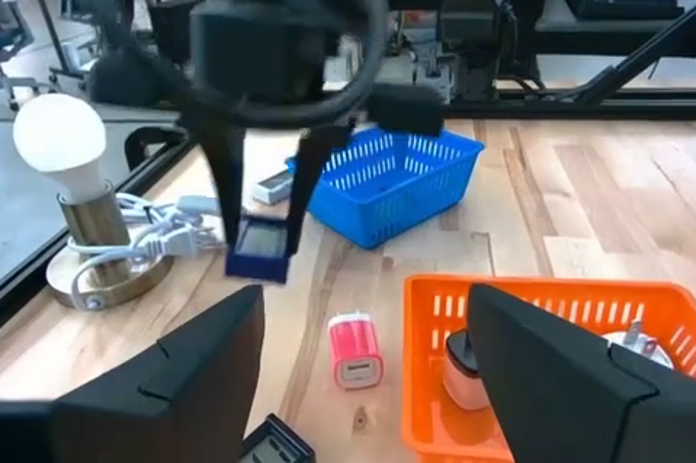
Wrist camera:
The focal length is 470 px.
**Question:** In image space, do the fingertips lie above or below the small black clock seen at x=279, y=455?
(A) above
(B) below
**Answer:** A

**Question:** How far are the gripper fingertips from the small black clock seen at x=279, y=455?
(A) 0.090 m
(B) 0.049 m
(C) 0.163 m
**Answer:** C

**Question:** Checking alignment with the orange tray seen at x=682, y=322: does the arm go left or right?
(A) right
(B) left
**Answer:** A

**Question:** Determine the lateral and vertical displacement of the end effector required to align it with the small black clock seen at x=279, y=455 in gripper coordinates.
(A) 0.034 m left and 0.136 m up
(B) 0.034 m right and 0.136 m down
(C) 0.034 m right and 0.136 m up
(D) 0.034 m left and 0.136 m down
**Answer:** D

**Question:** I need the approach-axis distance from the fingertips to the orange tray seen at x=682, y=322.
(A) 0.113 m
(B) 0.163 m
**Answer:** A

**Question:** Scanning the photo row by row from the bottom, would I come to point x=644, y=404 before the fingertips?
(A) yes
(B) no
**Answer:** A

